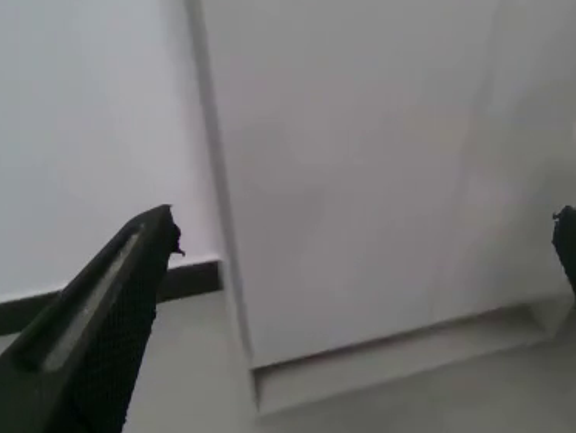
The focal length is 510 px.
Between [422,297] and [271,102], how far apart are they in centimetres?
34.2

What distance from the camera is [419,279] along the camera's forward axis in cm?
58.0

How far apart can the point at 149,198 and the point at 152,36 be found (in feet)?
0.740

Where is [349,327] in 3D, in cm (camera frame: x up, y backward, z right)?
(-13.5, -60.1, 7.3)

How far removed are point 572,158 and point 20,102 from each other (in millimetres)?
623

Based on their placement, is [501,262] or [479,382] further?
[479,382]

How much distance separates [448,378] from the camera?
741 millimetres

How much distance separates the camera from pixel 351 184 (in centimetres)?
45.7

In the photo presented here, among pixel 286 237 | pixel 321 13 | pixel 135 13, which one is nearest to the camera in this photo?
pixel 321 13

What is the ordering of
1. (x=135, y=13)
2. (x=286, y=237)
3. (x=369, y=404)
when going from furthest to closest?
1. (x=369, y=404)
2. (x=135, y=13)
3. (x=286, y=237)

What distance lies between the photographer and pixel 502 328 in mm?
784

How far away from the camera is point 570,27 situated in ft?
1.381

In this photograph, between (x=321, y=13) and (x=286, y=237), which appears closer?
(x=321, y=13)

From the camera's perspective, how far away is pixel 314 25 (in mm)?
357

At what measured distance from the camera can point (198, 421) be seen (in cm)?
69.8

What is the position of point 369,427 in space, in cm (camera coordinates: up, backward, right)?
(-29.9, -68.8, 11.4)

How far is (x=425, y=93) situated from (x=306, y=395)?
0.466 m

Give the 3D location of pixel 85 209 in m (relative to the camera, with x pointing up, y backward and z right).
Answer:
(0.009, -0.708, -0.279)

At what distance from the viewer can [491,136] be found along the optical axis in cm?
47.0

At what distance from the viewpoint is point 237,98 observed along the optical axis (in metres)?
0.374

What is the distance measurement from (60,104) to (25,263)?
25.5 centimetres

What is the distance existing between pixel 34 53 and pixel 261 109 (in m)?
0.335

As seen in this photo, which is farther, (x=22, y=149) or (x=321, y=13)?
(x=22, y=149)
